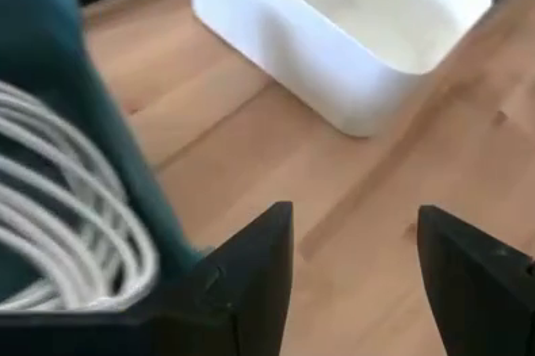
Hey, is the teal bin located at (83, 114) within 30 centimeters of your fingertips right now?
yes
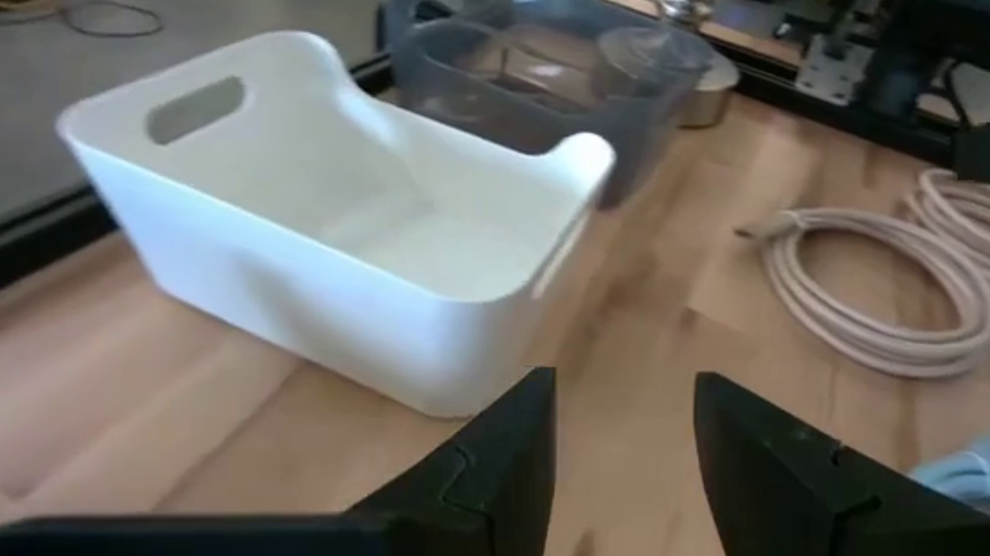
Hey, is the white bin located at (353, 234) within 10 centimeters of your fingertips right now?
no
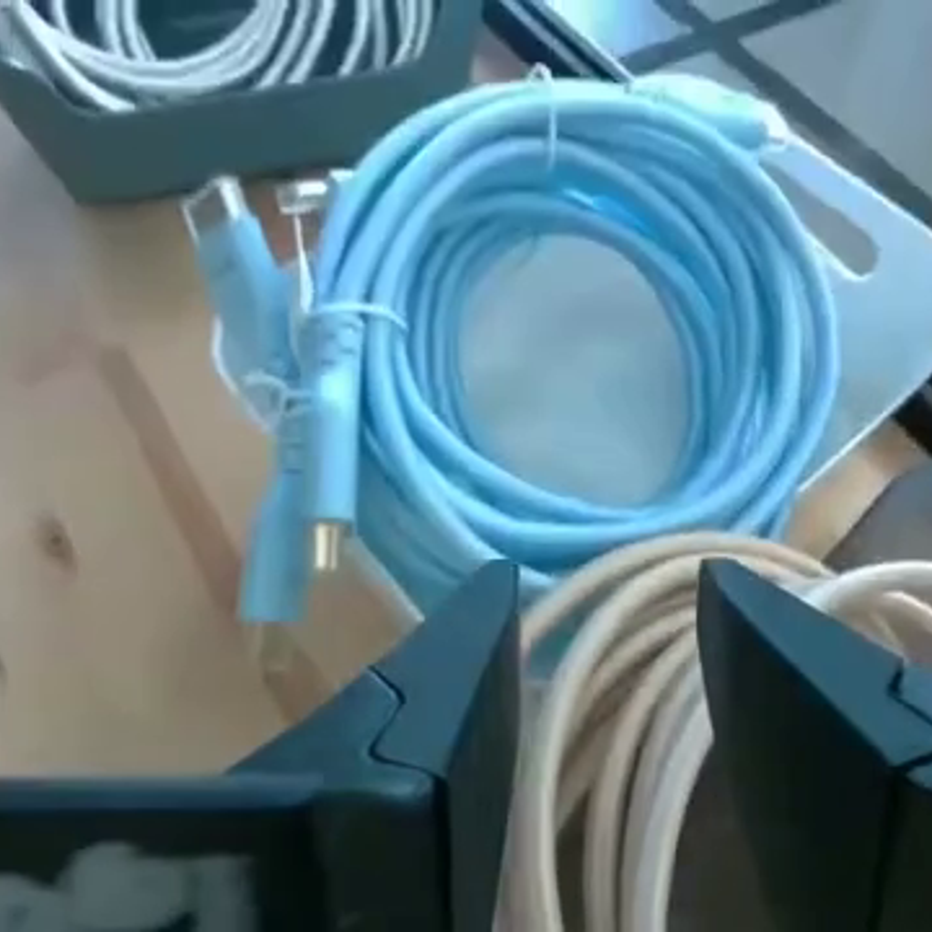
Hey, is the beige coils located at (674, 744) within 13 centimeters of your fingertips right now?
yes
